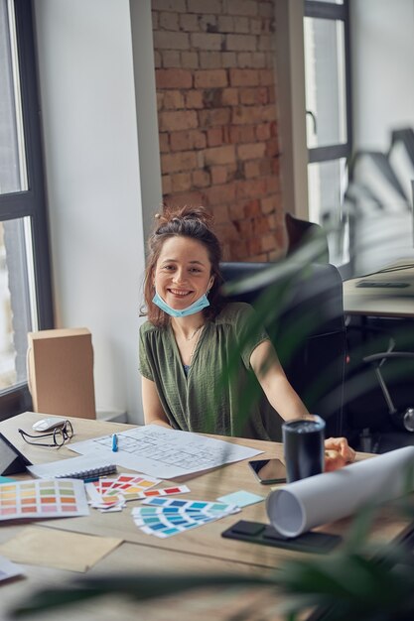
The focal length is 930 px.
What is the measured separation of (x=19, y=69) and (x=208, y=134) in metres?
0.89

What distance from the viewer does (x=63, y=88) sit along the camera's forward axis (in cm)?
374

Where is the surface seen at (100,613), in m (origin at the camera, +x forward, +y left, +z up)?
(1.41, 0.16, -0.46)

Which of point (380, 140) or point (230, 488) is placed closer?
point (230, 488)

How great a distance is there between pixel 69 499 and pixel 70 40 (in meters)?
2.31

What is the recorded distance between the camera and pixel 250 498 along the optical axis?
6.07 feet

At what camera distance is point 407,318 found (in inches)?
147

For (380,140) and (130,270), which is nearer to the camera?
(130,270)

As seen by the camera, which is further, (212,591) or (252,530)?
(252,530)

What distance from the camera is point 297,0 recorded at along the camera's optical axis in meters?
4.78

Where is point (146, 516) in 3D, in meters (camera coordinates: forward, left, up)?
(1.79, 0.12, -0.40)

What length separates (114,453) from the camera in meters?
2.18

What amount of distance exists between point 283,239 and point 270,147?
50 centimetres

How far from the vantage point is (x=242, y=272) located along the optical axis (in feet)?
9.05

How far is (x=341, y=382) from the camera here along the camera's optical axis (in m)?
2.63

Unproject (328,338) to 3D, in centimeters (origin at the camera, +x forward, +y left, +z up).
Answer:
(260, -34, -8)

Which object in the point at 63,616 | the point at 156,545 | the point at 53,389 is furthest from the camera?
the point at 53,389

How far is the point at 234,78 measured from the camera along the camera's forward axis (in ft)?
14.3

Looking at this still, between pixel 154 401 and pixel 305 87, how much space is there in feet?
9.09

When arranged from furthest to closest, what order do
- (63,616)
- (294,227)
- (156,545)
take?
1. (294,227)
2. (156,545)
3. (63,616)

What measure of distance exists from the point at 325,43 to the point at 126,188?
2.86 m

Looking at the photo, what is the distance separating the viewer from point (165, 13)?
3.82 meters

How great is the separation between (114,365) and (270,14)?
204cm
